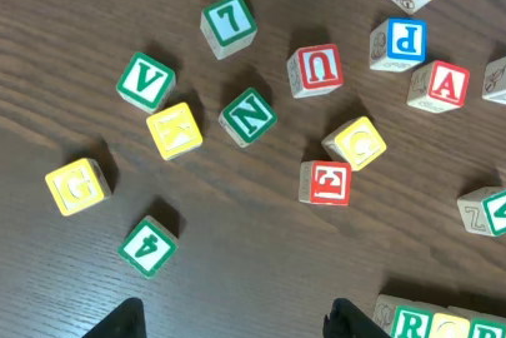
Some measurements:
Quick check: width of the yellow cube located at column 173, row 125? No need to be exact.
~3 cm
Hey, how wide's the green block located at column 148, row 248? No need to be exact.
~3 cm
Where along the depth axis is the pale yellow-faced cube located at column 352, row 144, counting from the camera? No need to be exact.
~29 cm
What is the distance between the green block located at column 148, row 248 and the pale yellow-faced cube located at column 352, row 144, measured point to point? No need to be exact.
~16 cm
